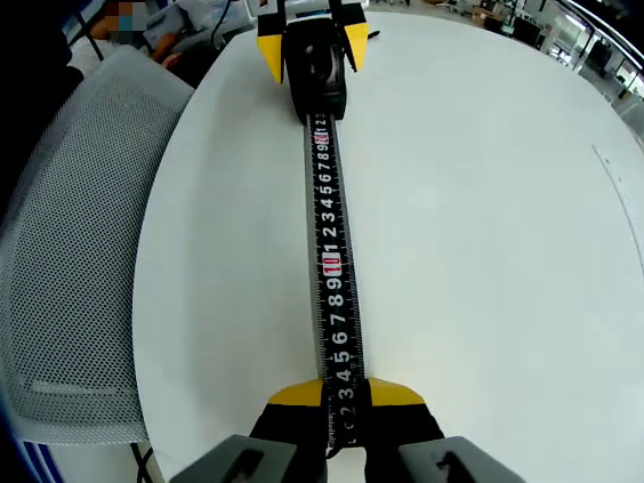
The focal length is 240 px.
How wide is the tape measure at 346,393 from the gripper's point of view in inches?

1.0 inches

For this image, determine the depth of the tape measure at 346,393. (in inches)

4.3 inches

